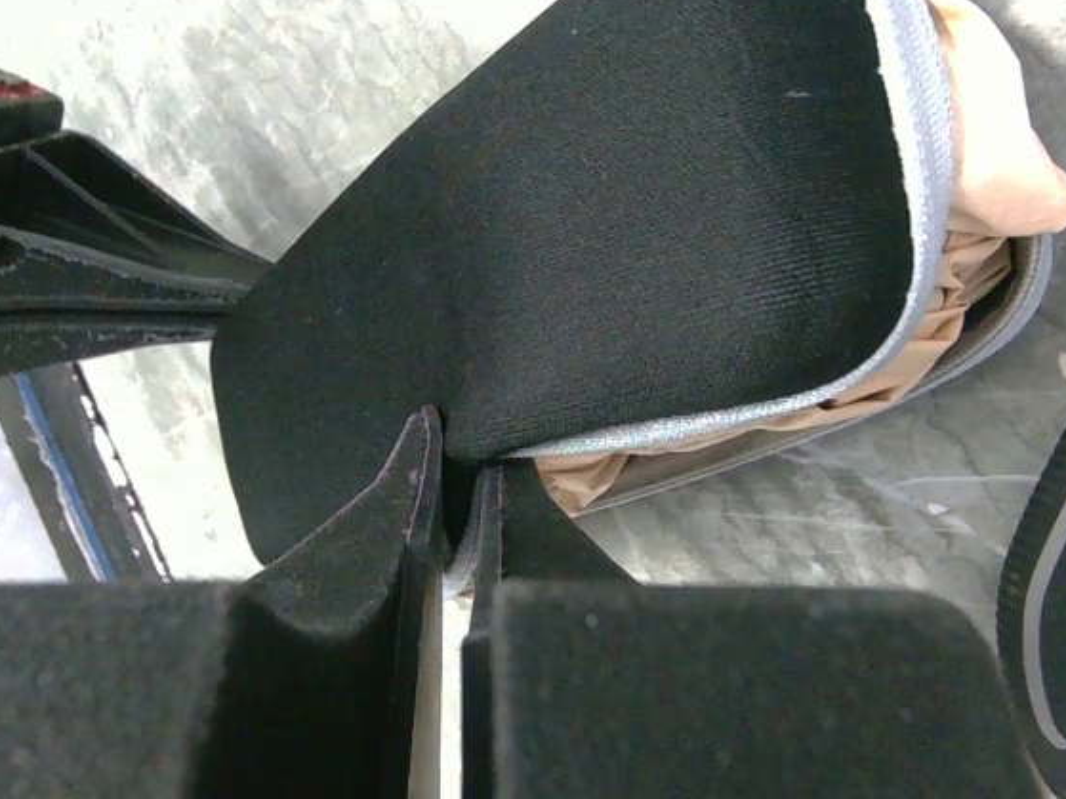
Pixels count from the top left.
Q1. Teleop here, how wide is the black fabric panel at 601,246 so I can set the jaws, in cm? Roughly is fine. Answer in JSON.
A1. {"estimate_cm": 7}

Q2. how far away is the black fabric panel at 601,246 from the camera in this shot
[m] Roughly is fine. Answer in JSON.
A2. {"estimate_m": 0.12}

